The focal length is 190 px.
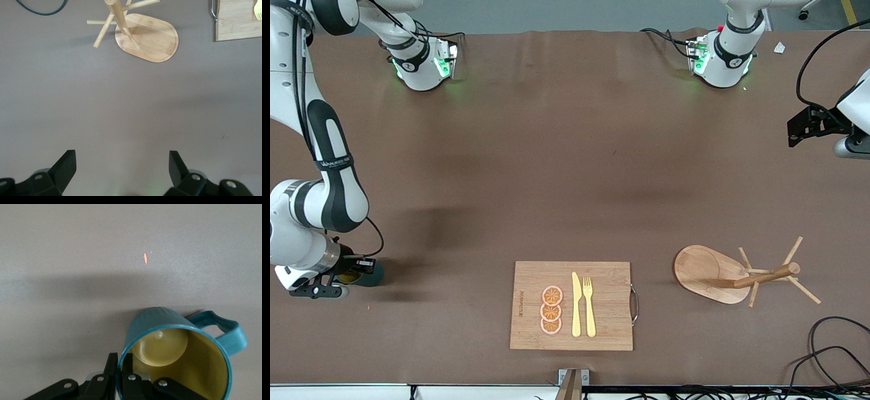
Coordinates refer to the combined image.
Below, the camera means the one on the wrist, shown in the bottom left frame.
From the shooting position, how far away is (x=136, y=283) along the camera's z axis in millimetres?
215

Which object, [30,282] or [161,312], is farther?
[30,282]

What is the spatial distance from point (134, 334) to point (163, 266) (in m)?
0.101

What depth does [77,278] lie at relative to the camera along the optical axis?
0.715ft

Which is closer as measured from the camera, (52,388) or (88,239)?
(52,388)

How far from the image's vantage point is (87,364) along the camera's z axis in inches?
9.09

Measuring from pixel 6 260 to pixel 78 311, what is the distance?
10.6 centimetres

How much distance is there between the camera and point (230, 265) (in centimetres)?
20.7

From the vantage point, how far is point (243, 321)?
0.704 feet

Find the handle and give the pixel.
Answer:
(223, 329)

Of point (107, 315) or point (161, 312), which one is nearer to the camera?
point (161, 312)

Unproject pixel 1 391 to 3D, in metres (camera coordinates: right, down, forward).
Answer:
(-0.166, 0.114, 0.241)

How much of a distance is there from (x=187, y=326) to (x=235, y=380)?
0.149m

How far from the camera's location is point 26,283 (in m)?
0.222

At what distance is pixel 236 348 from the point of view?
0.509 ft

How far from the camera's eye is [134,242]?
209mm

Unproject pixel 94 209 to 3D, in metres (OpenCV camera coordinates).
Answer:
(-0.041, -0.105, 0.207)

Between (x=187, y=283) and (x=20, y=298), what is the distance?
200mm
